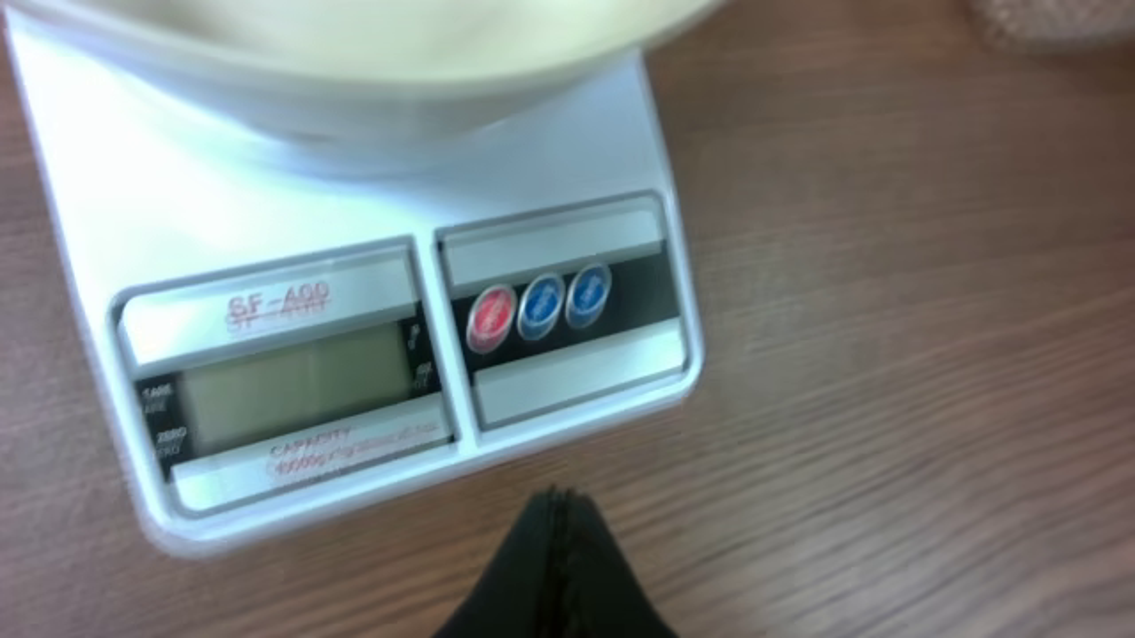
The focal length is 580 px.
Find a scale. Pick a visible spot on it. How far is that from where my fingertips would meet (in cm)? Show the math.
Where the fingertips would meet: at (563, 523), depth ≈ 9.5 cm
Scale: at (364, 334), depth ≈ 14.4 cm
Ahead = object depth - fingertip depth = 14.4 - 9.5 = 4.9 cm
Right of the fingertips ≈ -5.0 cm
Down from the fingertips ≈ -3.0 cm
Total distance = √(ahead² + right² + down²) = √(4.9² + (-5.0)² + (-3.0)²) = 7.6 cm
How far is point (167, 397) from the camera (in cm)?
13.0
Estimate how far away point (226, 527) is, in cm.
13.4
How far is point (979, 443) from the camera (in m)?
0.231
